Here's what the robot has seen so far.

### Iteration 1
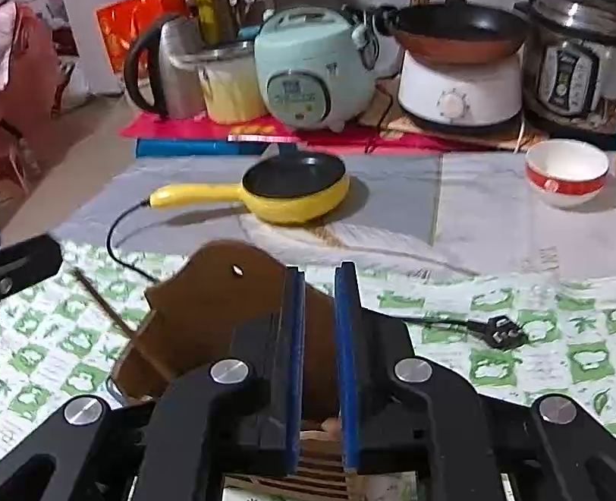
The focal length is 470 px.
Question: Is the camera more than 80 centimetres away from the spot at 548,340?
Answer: No

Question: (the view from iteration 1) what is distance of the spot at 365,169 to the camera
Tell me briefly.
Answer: 73.6 centimetres, roughly.

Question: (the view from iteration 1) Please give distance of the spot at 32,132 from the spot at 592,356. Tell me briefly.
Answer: roughly 220.3 centimetres


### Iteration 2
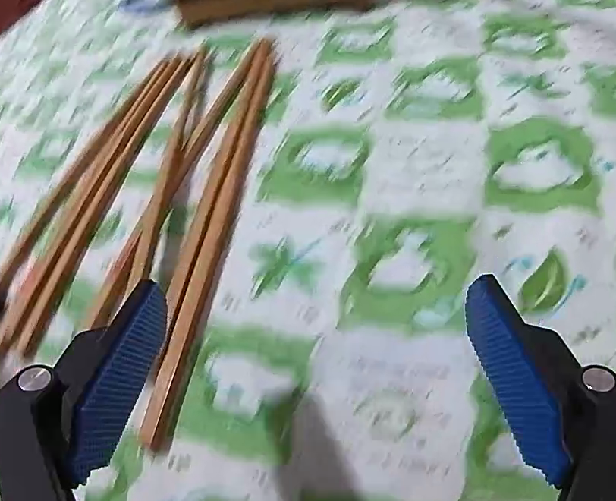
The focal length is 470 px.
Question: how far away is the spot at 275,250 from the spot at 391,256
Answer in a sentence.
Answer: The distance is about 4.4 centimetres.

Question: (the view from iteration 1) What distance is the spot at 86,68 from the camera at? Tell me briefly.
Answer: 241.1 centimetres or so.

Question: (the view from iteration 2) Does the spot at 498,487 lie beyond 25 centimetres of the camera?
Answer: No

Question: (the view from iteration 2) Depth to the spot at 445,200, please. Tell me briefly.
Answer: 16.3 centimetres.

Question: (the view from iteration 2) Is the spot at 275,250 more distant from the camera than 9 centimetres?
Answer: Yes

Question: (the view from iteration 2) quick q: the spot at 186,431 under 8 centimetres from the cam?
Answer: No

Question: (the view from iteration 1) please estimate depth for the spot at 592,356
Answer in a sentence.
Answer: The camera is 36.5 centimetres from the spot at 592,356.

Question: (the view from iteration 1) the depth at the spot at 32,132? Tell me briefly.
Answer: 183.2 centimetres.

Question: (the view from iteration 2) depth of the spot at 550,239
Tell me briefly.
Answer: About 14.1 centimetres.

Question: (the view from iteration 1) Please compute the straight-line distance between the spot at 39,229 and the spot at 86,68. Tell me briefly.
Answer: Roughly 135.4 centimetres.

